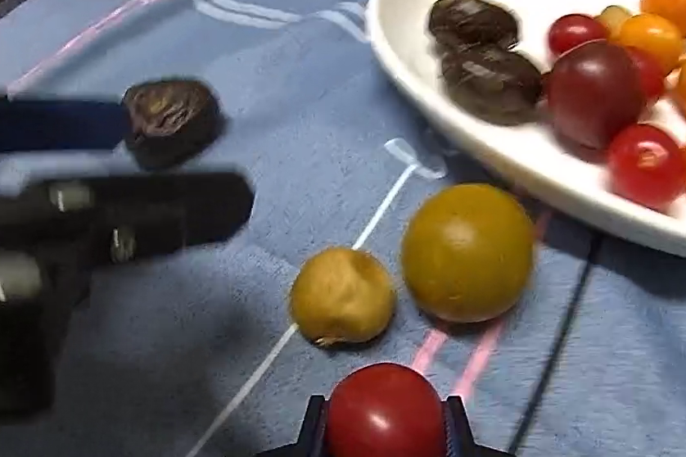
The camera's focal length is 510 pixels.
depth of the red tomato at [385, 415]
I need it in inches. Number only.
4.2
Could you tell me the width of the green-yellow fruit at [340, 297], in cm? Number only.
2.9
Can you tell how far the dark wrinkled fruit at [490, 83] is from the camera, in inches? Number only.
6.9
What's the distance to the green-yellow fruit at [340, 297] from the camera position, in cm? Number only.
12.9
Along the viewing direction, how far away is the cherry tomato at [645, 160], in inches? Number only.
5.7
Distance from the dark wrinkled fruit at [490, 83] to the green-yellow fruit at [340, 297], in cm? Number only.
10.5
